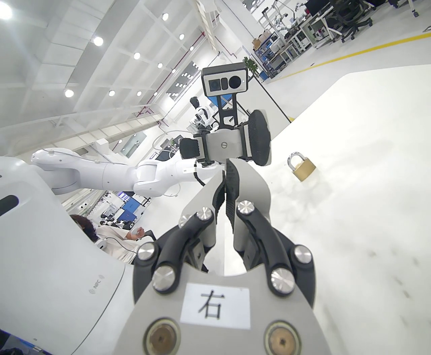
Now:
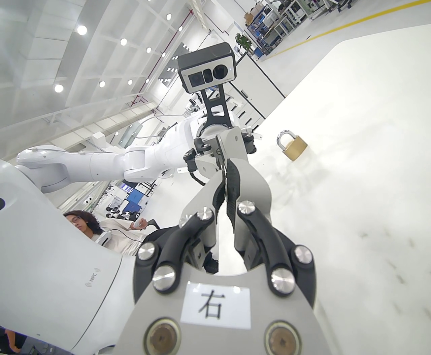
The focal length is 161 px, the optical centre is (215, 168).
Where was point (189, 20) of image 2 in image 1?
[200, 41]
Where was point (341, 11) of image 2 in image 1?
[345, 42]
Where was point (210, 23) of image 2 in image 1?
[220, 46]
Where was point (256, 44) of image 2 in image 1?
[262, 68]
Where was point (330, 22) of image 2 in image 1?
[333, 51]
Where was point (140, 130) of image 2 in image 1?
[143, 140]
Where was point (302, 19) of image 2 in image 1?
[306, 47]
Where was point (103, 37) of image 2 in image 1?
[118, 49]
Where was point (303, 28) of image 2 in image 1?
[307, 56]
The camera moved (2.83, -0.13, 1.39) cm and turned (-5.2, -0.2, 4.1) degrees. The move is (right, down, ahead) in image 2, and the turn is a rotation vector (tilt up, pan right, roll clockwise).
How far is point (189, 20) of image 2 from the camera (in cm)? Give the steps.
In image 1: (200, 41)
Lens distortion: too large to triangulate
Estimated depth ≈ 542.5 cm
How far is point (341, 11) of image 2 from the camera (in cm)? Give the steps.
In image 1: (345, 42)
Lens distortion: too large to triangulate
Estimated depth ≈ 267.9 cm
